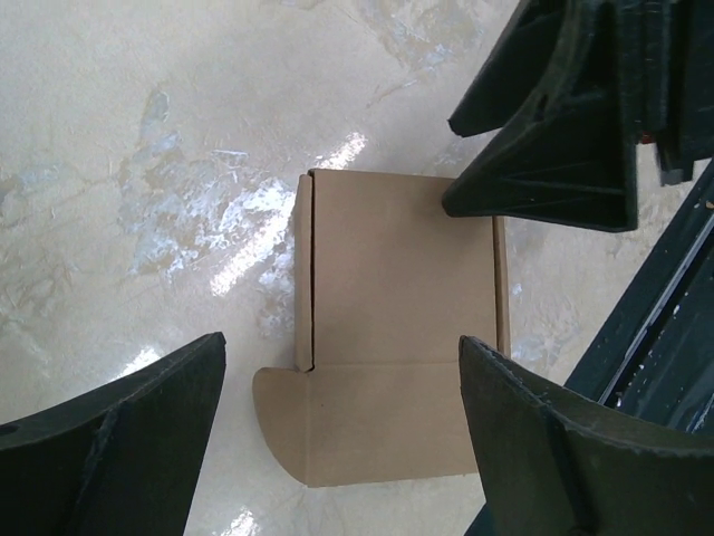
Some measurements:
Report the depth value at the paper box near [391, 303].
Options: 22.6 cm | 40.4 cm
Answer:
22.6 cm
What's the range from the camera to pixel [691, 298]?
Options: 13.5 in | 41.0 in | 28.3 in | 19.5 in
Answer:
13.5 in
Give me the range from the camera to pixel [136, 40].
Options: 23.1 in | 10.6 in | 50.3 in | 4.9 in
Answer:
10.6 in
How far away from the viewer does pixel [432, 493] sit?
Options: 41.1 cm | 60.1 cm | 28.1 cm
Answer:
28.1 cm
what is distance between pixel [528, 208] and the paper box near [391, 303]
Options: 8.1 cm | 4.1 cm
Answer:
8.1 cm
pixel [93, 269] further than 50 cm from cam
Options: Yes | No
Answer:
No
